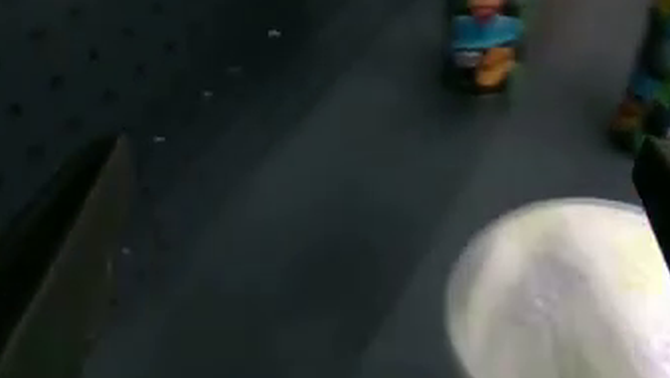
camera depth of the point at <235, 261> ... 451 millimetres
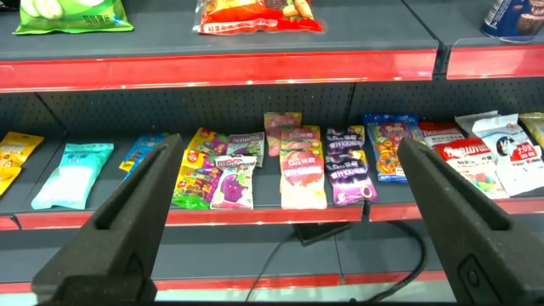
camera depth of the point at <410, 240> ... 1040 millimetres
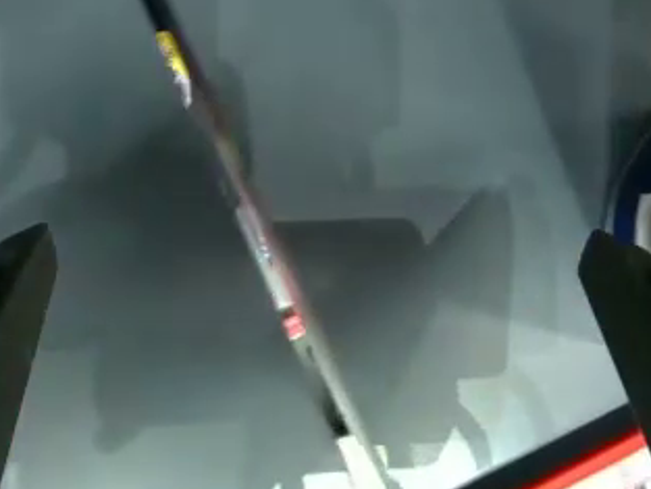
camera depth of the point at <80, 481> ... 149 millimetres
